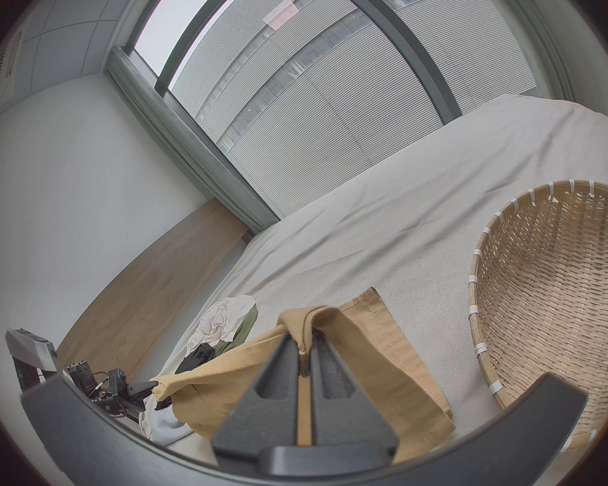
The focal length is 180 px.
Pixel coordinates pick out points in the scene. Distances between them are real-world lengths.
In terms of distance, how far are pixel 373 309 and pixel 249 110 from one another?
132.0 centimetres

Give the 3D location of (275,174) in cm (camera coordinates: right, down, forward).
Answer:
(-20.2, -49.0, 121.4)

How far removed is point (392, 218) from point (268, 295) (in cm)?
42.9

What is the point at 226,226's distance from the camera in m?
1.296

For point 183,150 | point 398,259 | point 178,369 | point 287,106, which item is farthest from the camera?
point 183,150

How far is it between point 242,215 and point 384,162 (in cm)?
106.6

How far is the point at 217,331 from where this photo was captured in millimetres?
517

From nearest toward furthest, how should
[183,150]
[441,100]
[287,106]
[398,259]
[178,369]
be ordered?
[398,259] → [178,369] → [441,100] → [287,106] → [183,150]

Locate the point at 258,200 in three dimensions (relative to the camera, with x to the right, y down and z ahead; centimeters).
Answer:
(-34.3, -31.6, 129.1)

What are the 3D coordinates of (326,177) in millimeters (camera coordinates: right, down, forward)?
(152, -431, 1125)

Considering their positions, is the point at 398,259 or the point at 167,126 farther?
the point at 167,126

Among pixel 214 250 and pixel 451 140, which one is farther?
pixel 214 250

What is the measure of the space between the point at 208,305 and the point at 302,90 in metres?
1.350

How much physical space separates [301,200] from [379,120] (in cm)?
73.7

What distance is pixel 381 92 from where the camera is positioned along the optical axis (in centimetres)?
74.2

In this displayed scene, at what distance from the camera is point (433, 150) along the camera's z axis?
0.524 m

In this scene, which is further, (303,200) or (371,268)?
(303,200)

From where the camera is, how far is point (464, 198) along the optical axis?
0.928ft

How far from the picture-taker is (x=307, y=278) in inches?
18.79

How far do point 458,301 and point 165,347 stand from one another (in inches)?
45.32

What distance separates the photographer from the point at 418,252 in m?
0.289

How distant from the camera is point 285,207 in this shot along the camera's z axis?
4.398 ft

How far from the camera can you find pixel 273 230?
3.859 feet
